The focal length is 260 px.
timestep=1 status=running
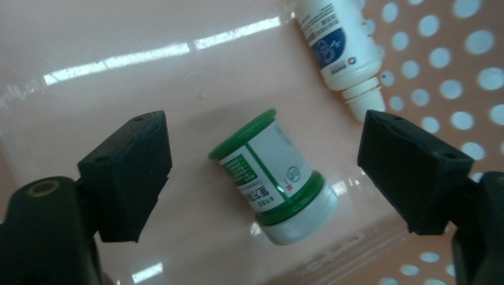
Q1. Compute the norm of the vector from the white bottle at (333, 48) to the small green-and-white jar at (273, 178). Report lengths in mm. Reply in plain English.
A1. They're about 74 mm apart.

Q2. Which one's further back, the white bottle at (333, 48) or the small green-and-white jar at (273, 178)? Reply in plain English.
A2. That's the white bottle.

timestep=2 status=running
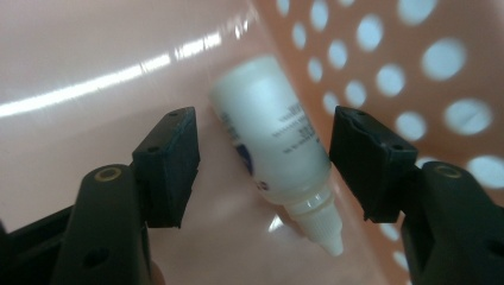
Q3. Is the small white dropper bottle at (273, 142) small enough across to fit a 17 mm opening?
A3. nope

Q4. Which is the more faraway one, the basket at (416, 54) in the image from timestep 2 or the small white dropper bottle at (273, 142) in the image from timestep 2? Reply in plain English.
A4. The small white dropper bottle lies farther out.

